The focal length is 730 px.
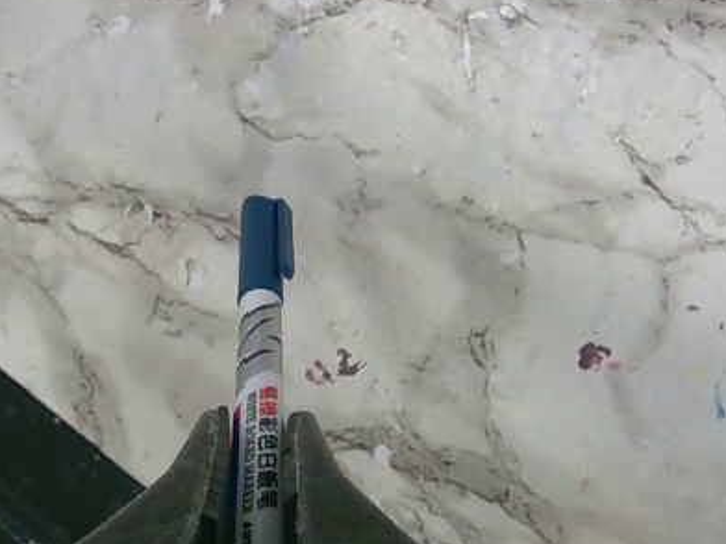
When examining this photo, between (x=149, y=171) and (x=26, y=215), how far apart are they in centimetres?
6.3

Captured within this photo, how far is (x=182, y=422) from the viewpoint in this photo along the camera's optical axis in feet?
0.895

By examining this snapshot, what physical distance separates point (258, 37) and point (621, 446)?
17.7 cm

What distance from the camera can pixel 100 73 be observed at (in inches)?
10.77

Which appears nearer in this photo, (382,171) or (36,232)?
(382,171)

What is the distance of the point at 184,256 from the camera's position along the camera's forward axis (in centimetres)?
26.7

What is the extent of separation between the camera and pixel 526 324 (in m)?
0.229

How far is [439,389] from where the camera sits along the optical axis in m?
0.239

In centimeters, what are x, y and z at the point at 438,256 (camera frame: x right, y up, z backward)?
(2.4, 0.5, -23.6)

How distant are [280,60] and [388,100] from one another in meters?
0.041

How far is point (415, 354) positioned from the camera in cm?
24.1

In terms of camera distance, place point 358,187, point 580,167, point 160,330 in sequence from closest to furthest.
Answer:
point 580,167
point 358,187
point 160,330

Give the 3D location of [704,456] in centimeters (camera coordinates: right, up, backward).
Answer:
(9.9, -5.4, -21.5)

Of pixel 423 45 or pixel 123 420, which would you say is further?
pixel 123 420

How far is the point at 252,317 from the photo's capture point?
161 mm

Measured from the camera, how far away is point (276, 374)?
148 mm

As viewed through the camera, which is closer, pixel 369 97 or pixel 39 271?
pixel 369 97

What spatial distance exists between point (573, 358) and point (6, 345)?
0.230m

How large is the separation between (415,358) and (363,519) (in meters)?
0.153

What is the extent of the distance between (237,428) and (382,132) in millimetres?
134

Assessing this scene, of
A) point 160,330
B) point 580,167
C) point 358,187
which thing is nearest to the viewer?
point 580,167

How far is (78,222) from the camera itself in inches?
11.11

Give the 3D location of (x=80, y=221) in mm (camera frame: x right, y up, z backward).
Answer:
(-112, 20, -282)
